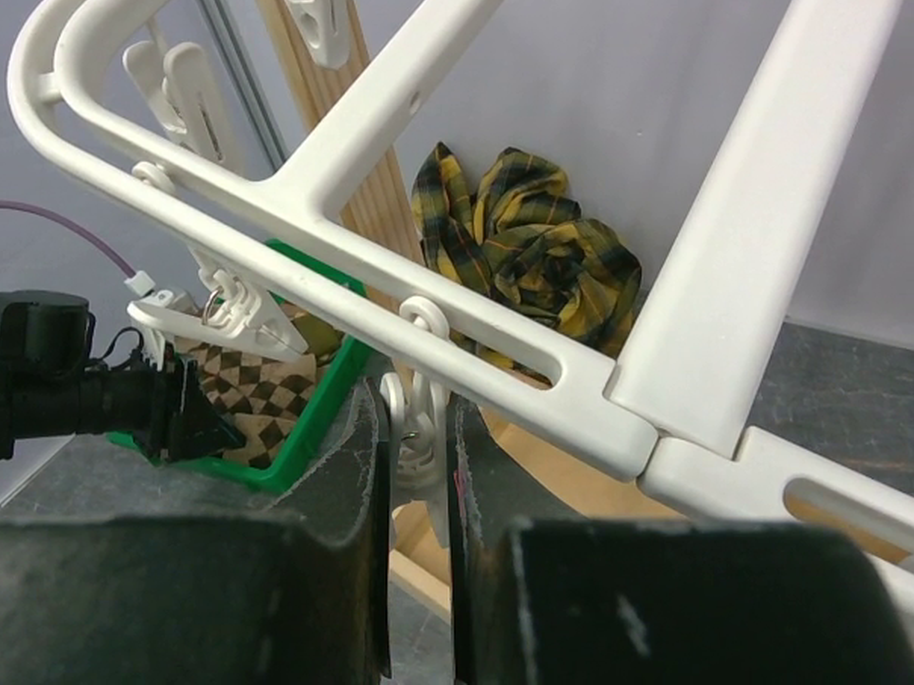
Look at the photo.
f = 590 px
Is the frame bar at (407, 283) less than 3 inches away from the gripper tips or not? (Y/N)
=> Y.
